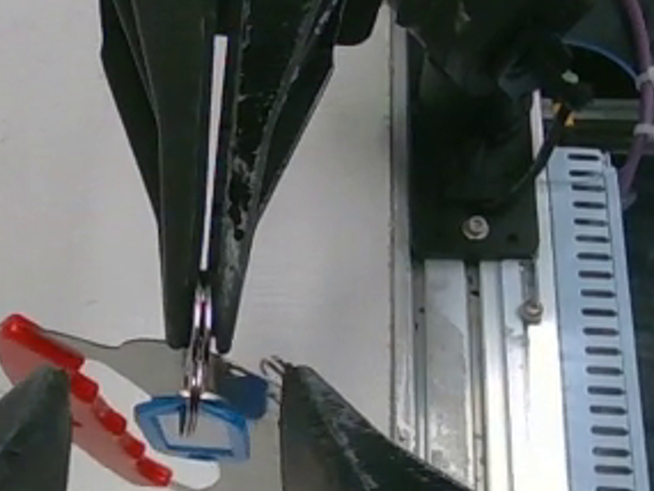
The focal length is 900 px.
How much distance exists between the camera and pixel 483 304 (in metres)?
0.516

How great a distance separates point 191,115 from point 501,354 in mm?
380

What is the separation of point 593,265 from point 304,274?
159 mm

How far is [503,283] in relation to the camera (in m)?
0.520

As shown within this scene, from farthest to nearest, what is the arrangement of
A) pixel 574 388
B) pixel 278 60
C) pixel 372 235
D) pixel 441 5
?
pixel 372 235 > pixel 574 388 > pixel 441 5 > pixel 278 60

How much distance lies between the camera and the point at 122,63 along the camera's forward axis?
0.631 ft

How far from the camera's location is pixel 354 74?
22.55 inches

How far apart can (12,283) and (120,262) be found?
6.5 cm

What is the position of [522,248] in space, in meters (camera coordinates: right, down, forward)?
(0.106, 0.002, 0.522)

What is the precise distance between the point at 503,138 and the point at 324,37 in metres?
0.351

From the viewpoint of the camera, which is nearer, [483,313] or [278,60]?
[278,60]

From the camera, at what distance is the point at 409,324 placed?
0.508m

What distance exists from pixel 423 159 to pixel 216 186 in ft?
1.292

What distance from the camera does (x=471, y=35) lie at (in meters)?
0.438

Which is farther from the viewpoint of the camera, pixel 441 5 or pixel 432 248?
pixel 432 248

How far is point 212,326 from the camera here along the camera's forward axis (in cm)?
16.2

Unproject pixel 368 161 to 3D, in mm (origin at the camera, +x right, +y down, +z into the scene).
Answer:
(23, -49, 548)

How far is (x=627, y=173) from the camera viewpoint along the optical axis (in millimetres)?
553

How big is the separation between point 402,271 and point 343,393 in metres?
0.079

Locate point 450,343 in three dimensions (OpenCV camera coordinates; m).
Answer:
(0.066, 0.054, 0.506)

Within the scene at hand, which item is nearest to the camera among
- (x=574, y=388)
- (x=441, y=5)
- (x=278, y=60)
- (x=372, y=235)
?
(x=278, y=60)

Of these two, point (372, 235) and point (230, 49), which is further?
point (372, 235)

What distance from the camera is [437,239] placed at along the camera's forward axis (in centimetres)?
52.3
